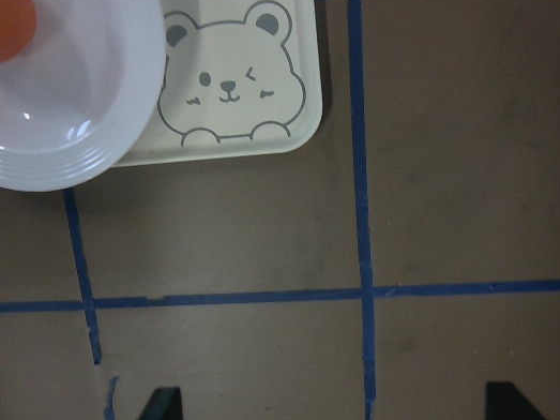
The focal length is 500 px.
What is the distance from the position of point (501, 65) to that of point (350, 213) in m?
0.155

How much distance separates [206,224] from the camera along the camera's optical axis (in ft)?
1.368

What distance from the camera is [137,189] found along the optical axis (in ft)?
1.370

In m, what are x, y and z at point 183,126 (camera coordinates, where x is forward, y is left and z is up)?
(0.398, 0.076, 0.066)

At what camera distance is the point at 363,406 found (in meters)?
0.440

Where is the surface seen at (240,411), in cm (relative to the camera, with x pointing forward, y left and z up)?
(45.4, 3.6, -18.5)

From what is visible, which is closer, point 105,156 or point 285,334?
point 105,156

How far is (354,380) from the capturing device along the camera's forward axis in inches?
17.12

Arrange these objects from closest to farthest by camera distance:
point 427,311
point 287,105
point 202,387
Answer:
point 287,105, point 427,311, point 202,387

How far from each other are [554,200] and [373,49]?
0.593ft

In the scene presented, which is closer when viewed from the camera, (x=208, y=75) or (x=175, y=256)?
(x=208, y=75)

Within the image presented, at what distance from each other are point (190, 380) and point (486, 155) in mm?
318

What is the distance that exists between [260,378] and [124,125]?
24.6 centimetres

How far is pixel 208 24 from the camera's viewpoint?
1.236 feet

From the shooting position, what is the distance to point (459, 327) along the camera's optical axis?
0.412m

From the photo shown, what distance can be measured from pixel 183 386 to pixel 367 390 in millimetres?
166

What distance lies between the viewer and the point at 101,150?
0.399 m

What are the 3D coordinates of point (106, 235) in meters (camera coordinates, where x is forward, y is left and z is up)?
(0.430, 0.148, -0.022)

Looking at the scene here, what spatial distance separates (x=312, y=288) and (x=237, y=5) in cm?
23.0

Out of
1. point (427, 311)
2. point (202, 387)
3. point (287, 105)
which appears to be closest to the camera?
point (287, 105)

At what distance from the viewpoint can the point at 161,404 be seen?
0.437 feet

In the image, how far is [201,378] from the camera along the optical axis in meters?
0.450

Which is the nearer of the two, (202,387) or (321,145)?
(321,145)
